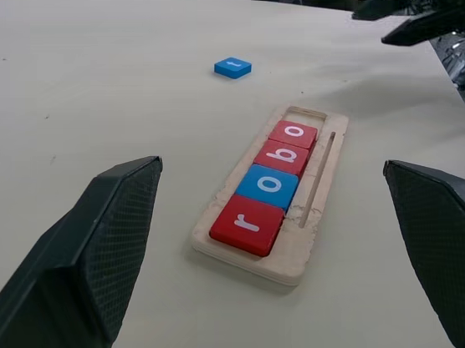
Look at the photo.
What width must the gripper clear to close on the blue block at pixel (264, 184)?
Answer: Around 0.035 metres
What's the depth of the narrow groove in this frame?
Answer: Around 0.285 metres
In three-dimensional space, how far apart are the blue block at pixel (264, 184) and the narrow groove at pixel (333, 134)?
Answer: Around 0.101 metres
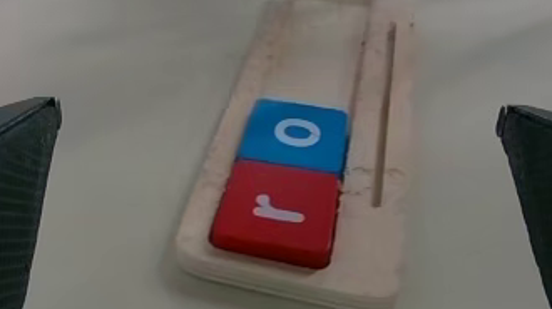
What's the depth of the blue block at pixel (288, 134) in this frame?
Answer: Around 0.217 metres
In three-dimensional space, how far apart are the blue block at pixel (288, 134) and the narrow groove at pixel (392, 34)?
Answer: Around 0.095 metres
